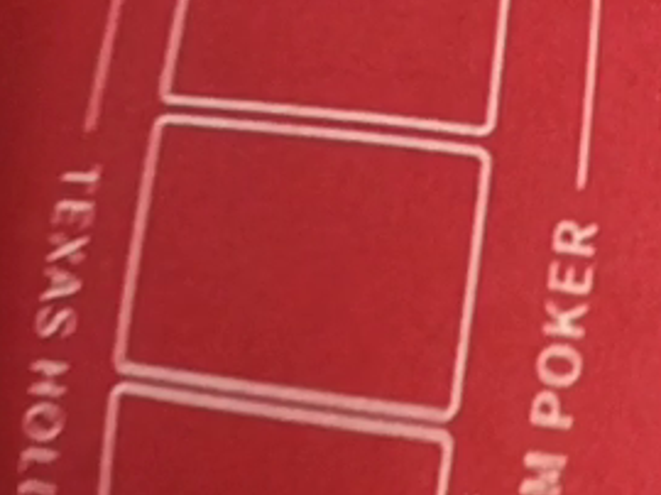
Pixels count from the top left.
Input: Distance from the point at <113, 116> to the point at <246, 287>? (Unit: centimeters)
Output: Roughly 3.2 cm.
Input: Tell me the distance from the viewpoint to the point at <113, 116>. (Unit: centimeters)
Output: Roughly 11.4 cm.
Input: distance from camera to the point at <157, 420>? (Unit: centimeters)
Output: Roughly 10.7 cm.
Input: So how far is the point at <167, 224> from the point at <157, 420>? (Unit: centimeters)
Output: Roughly 2.6 cm.
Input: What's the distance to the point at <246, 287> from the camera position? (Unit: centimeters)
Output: Roughly 10.8 cm.
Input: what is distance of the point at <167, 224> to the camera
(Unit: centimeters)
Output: Roughly 11.0 cm.
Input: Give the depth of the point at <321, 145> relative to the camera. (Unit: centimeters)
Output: Roughly 10.9 cm.
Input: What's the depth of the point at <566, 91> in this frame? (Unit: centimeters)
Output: Roughly 10.6 cm.
